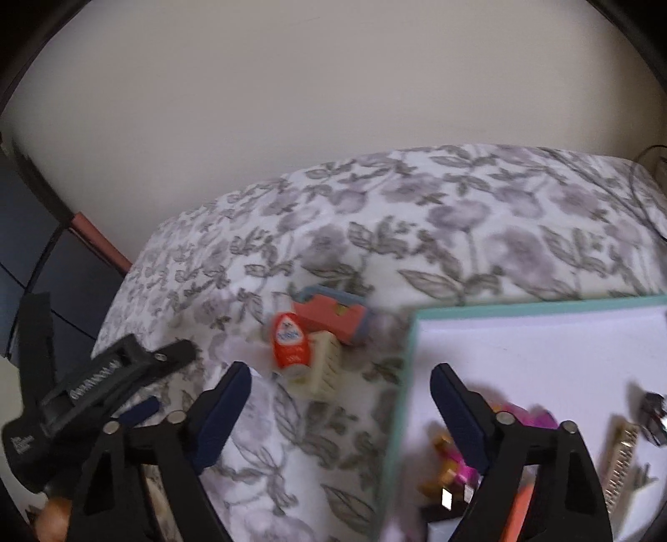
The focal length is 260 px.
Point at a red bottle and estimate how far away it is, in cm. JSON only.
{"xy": [290, 347], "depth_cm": 18.5}
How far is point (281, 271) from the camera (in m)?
0.29
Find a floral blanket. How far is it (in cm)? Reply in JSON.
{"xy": [415, 228], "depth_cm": 25.1}
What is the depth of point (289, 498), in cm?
15.8
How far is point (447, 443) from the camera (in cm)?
13.3
